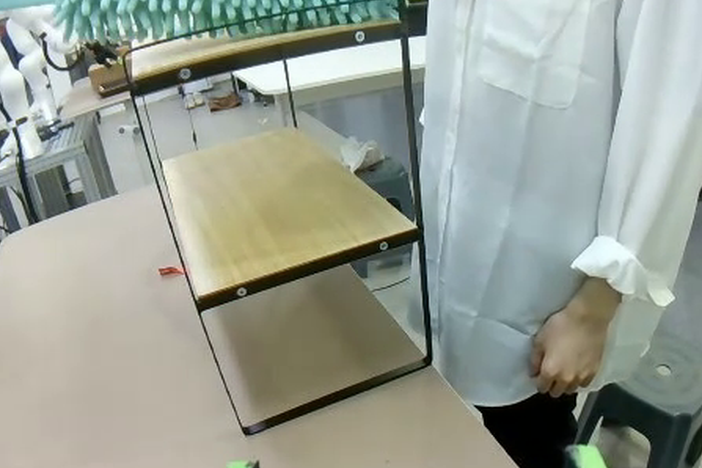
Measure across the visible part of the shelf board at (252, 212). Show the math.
True span ≈ 19.9 cm
Opposite edges: (177, 237), (358, 179)
Apparent span = √((358 − 177)² + (237 − 179)²) = 190 px
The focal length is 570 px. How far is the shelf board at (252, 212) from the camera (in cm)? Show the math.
Distance from the camera = focal length × true span / apparent span = 570 × 19.9 / 190 = 59.7 cm
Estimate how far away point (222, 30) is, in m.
0.383
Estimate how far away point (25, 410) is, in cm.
57.5
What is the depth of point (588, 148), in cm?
55.2
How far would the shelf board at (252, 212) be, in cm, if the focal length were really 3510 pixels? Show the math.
Distance from the camera = focal length × true span / apparent span = 3510 × 19.9 / 190 = 367.6 cm
